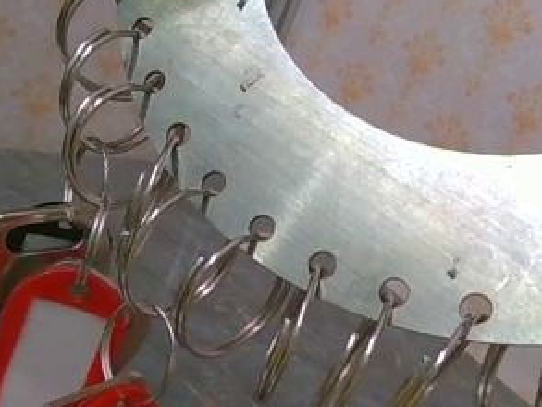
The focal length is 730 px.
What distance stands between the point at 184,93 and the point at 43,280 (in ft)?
0.141

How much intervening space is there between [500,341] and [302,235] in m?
0.032

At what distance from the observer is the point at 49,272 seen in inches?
5.18

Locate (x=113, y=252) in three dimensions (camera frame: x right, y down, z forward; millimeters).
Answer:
(-29, 9, 134)

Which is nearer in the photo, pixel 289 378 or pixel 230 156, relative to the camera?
pixel 230 156

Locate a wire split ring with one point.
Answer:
(344, 365)

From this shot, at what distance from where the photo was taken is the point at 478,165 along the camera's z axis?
0.102 metres

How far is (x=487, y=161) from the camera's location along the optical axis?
4.02 inches

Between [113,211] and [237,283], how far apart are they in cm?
50.8

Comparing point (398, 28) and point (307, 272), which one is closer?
point (307, 272)

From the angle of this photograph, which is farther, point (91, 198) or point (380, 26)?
point (380, 26)

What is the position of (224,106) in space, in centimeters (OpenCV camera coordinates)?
(-0.7, -1.6, 11.9)

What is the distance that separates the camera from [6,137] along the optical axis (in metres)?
0.791

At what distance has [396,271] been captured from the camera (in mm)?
101

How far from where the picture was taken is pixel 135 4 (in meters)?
0.132

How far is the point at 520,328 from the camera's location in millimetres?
94

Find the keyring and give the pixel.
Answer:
(463, 213)

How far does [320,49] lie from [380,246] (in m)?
0.799

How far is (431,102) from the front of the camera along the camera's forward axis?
756mm
